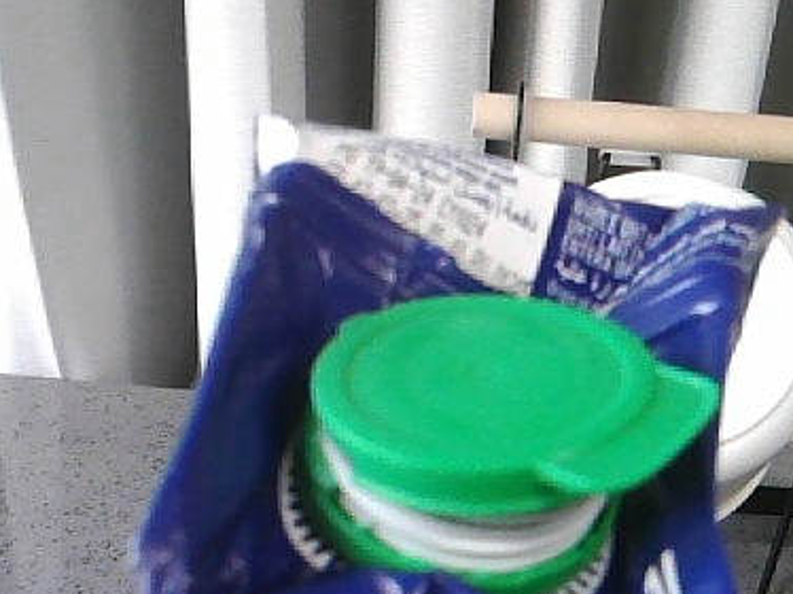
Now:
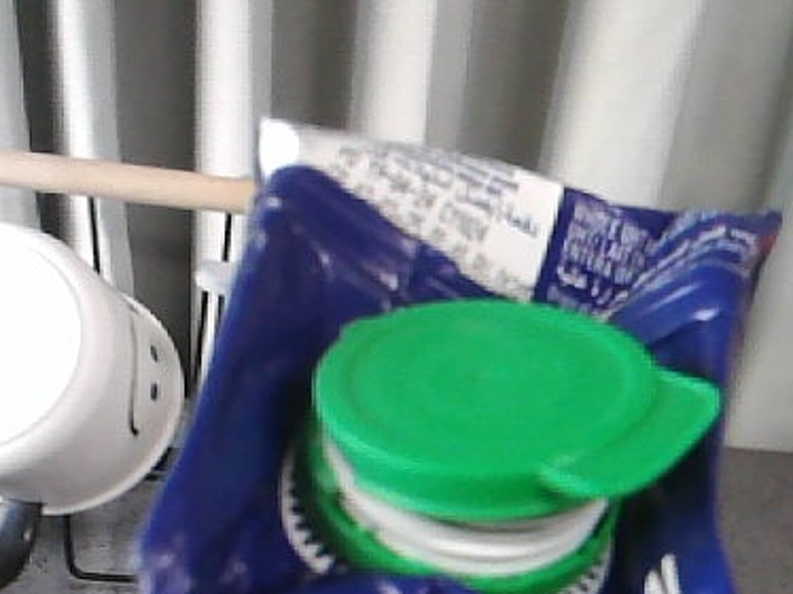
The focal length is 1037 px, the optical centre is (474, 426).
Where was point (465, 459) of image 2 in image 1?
moved
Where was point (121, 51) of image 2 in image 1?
[596, 28]
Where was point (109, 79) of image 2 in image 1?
[585, 58]
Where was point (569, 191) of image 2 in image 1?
moved
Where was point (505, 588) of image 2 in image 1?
moved
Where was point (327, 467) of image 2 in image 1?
moved
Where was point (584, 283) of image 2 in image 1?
moved
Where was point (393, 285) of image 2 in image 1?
moved
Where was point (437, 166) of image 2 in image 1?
moved
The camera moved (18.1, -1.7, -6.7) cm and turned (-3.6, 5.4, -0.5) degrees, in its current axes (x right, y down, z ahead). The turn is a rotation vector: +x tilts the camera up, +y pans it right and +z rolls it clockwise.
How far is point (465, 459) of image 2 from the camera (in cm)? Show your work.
Match in image 1: it moved, so can't triangulate
Estimated depth ≈ 7.1 cm
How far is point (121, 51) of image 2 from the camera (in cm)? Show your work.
Match in image 1: (596, 28)
Lens distortion: small
Corrected for the turn = (596, 28) rotated by (3.6, -5.4, 0.5) degrees = (503, -45)
Disparity in x = 503 − 121 = 382 px
Pixels from centre = 503 − 474 = 29 px
Depth = (focal length × move right − pixels from centre × move ahead) ÷ disparity = (1037 × 18.1 − 29 × (-6.7)) ÷ 382 = (18769.7 − (-194.3)) ÷ 382 = 18964 ÷ 382 = 49.6 cm
